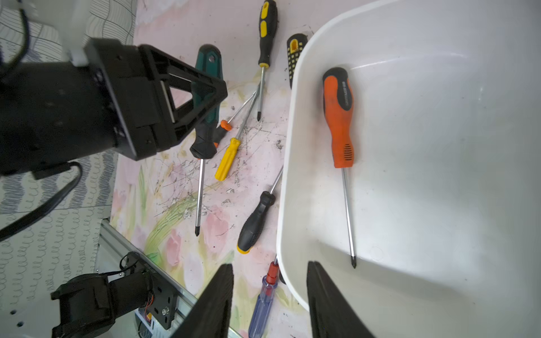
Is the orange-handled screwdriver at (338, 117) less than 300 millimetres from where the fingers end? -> Yes.
